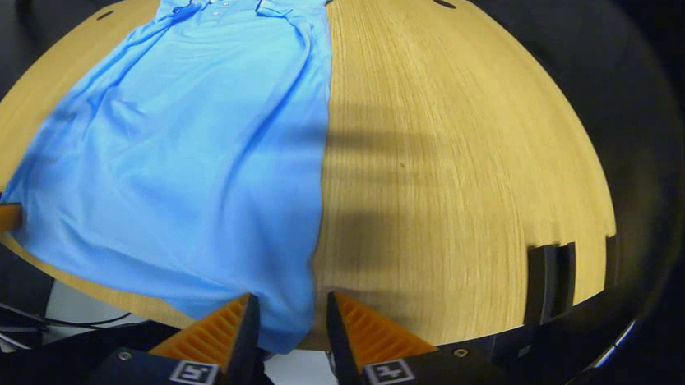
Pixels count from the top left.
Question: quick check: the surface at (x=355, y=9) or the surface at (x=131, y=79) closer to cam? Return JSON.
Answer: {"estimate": "surface at (x=131, y=79)"}

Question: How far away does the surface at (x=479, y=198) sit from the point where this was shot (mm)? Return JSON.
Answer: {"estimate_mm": 176}

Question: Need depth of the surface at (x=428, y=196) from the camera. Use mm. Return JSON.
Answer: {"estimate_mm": 171}

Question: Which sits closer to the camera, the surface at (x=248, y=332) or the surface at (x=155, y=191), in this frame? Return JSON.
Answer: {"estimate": "surface at (x=248, y=332)"}

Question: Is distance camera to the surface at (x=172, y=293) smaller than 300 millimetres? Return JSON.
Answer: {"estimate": true}

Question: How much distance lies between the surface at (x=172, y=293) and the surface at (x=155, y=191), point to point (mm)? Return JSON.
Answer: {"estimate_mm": 76}

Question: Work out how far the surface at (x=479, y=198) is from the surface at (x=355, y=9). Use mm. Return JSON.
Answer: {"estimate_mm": 332}

